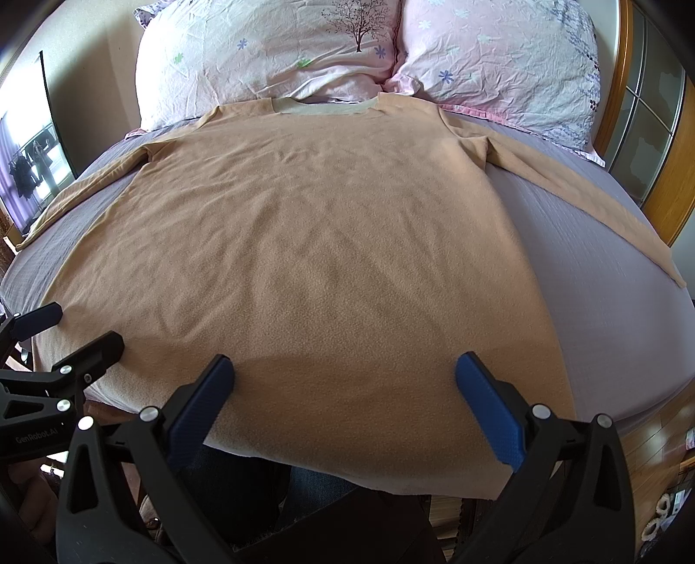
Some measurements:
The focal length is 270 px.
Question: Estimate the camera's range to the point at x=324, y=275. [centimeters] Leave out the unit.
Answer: 14.3

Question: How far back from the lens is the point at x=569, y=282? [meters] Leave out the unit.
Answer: 0.144

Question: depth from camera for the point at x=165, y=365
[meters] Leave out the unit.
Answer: 0.109

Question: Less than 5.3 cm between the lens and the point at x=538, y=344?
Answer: No

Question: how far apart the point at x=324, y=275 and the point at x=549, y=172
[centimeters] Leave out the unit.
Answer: 31.3

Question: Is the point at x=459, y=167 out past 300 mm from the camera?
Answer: No

